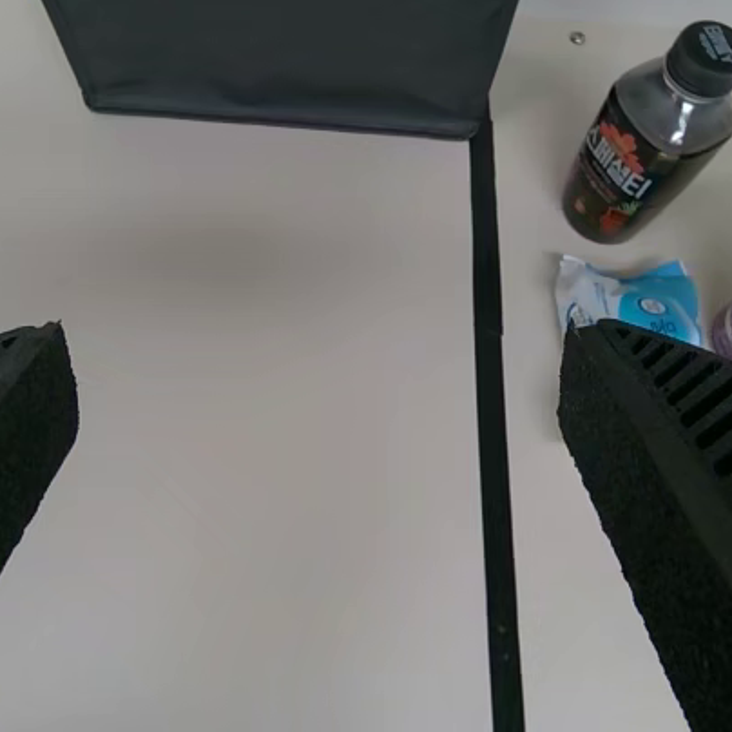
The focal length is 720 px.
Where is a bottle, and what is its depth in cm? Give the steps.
Location: (667, 115)
Edges: (612, 89), (698, 170)
Size in pixels = sqrt((698 - 612)**2 + (170 - 89)**2) = 118 px
Actual size ~ 7.0 cm
Depth = focal length * actual size / size in pixels = 720 * 7.0 / 118 = 42.7 cm
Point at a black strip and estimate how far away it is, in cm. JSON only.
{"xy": [482, 169], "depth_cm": 53.0}
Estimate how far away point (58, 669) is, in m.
0.372
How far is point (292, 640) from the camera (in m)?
0.386
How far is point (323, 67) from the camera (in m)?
0.481
